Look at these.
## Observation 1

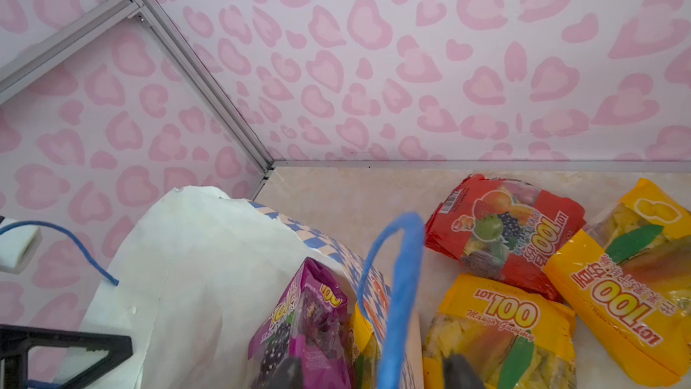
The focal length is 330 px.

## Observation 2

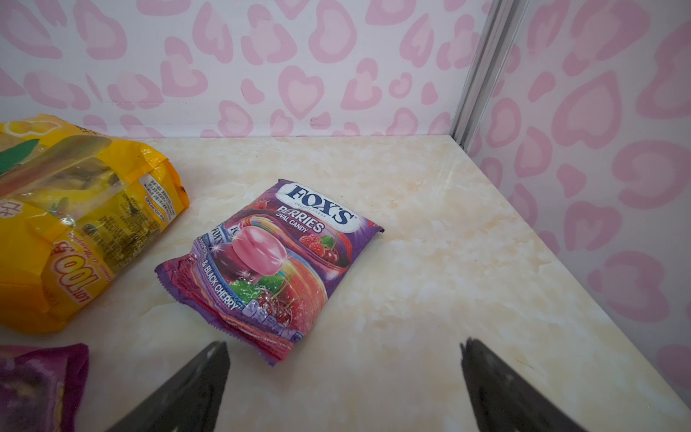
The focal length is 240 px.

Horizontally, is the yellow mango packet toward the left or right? left
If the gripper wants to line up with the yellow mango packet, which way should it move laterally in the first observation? right
